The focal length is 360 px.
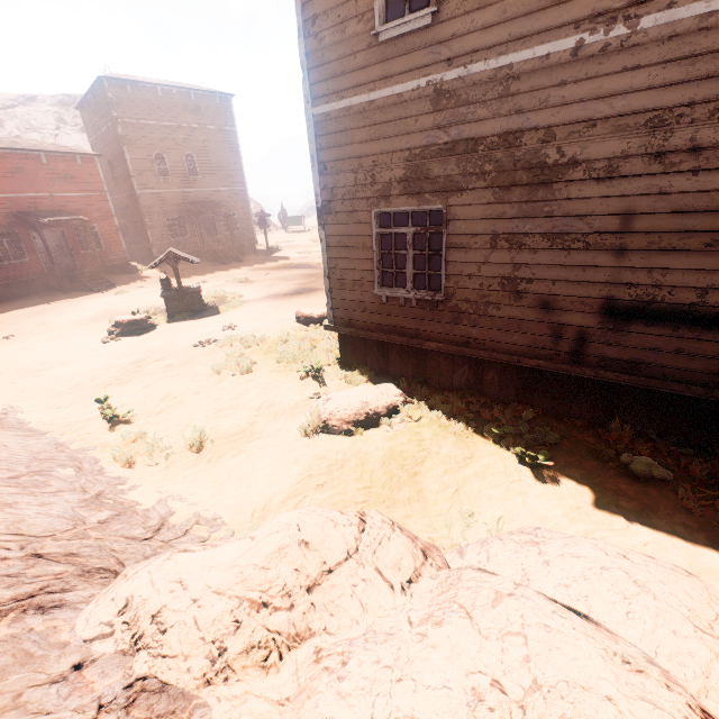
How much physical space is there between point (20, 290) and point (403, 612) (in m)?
25.6

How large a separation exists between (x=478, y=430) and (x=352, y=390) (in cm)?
242

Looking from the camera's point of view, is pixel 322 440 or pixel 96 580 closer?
pixel 96 580

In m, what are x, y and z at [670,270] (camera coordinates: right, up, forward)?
(3.82, 1.10, 4.42)

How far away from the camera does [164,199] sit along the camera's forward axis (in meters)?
24.8

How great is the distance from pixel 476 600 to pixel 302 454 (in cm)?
391

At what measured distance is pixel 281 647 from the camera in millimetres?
1952

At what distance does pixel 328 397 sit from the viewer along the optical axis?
22.9 feet

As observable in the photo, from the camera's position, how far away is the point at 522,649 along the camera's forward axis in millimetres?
1641

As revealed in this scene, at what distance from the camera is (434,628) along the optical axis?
1.80 m

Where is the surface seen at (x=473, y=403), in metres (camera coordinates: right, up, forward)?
(2.06, -0.80, 6.50)

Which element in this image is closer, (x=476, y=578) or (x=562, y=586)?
(x=476, y=578)

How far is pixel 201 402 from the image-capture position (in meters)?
7.27

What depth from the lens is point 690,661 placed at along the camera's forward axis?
2102 millimetres

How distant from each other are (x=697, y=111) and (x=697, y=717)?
5237 mm

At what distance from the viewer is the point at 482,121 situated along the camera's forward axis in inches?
197

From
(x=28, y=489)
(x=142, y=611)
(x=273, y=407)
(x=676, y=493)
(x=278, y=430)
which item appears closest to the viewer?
(x=142, y=611)

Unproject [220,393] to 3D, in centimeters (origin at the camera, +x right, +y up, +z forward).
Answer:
(-293, -72, 758)

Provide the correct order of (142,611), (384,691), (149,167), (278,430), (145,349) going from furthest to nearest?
(149,167) → (145,349) → (278,430) → (142,611) → (384,691)

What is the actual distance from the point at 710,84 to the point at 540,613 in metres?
5.28

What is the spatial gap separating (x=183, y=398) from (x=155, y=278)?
17524 millimetres

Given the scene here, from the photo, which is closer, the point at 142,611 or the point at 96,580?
the point at 142,611

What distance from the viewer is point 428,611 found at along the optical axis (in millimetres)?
1948
